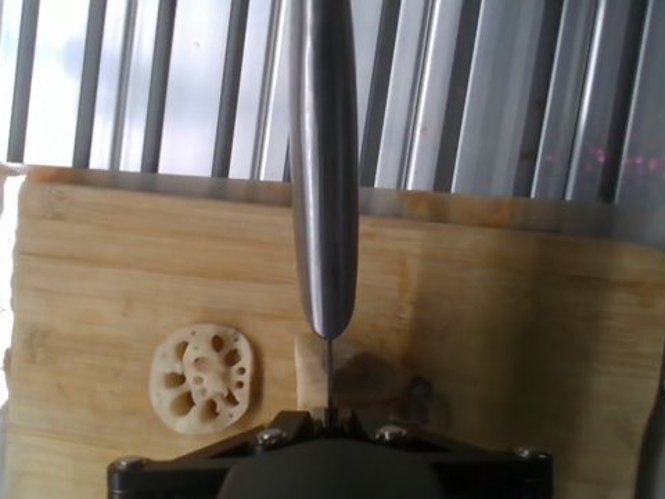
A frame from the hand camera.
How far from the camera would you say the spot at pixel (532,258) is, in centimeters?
about 30.1 cm
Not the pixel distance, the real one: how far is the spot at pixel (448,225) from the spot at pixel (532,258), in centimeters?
about 4.3 cm
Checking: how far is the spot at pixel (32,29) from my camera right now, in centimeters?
about 35.4 cm
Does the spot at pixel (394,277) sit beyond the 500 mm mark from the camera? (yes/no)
no
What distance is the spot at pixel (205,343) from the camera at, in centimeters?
about 31.6 cm
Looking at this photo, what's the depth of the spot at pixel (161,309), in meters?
about 0.333 m
